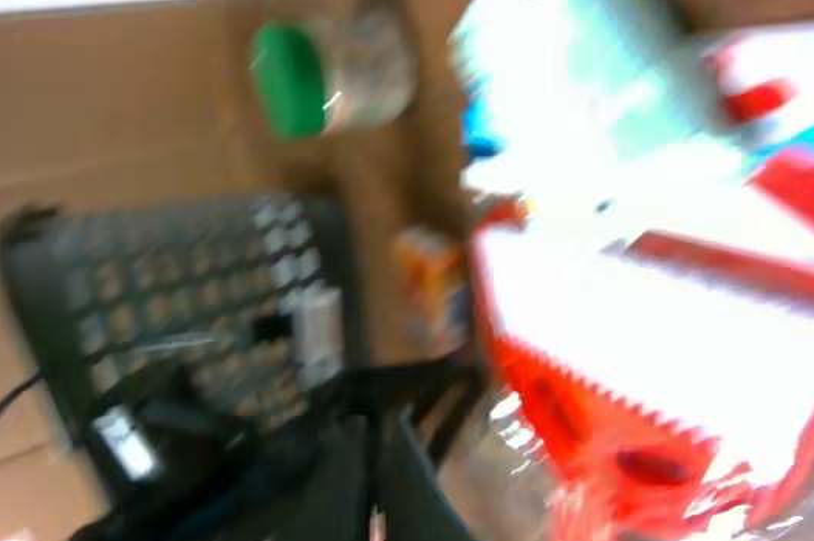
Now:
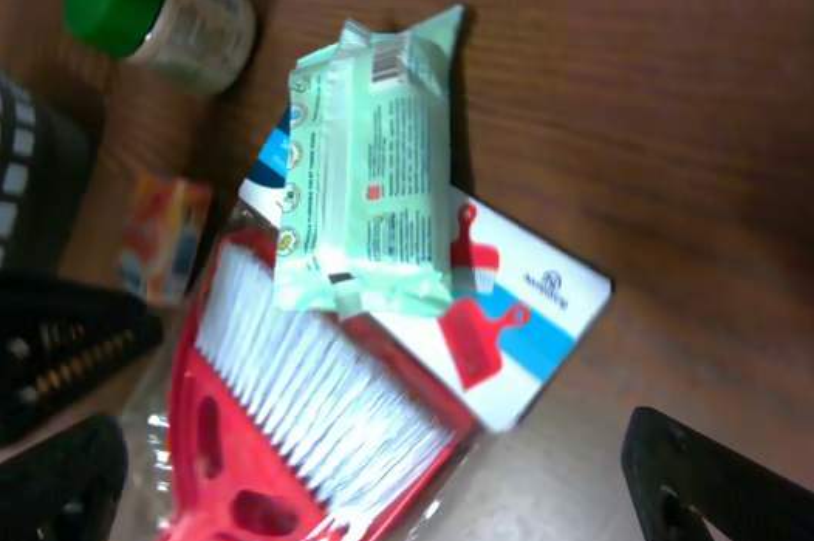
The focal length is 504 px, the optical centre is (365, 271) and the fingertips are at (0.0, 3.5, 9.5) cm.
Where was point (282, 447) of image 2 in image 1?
[626, 400]
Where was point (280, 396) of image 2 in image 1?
[608, 354]
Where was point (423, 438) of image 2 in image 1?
out of view
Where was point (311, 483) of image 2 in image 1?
[680, 425]
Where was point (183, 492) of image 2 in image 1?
[562, 465]
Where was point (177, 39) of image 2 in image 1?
[352, 90]
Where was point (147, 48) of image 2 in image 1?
[335, 114]
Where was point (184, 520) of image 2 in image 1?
[578, 487]
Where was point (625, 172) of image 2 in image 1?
out of view
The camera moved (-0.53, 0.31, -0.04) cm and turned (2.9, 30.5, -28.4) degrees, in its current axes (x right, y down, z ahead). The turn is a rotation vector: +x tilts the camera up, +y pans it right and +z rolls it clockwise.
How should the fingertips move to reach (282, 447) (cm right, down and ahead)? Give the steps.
Match in image 1: (626, 400)
Lens distortion: small, but there's too little parallax to triangulate reliably
Depth ≈ 22.2 cm
Right of the camera = (x - centre x) × depth / focal length = (282 - 365) × 22.2 / 504 = -3.7 cm
Down from the camera = (y - centre y) × depth / focal length = (447 - 271) × 22.2 / 504 = 7.8 cm
From the fingertips = (right, down, depth) - fingertips = (-3.7, 7.8, 22.2) - (0.0, 3.5, 9.5) = (-3.7, 4.3, 12.7) cm
Between the fingers? no
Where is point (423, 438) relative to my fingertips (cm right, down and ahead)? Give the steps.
Match in image 1: out of view, so can't triangulate
Depth ≈ 18.4 cm
Right of the camera = (x - centre x) × depth / focal length = (423 - 365) × 18.4 / 504 = 2.1 cm
Down from the camera = (y - centre y) × depth / focal length = (438 - 271) × 18.4 / 504 = 6.1 cm
From the fingertips = (right, down, depth) - fingertips = (2.1, 6.1, 18.4) - (0.0, 3.5, 9.5) = (2.1, 2.6, 8.9) cm
Between the fingers? no
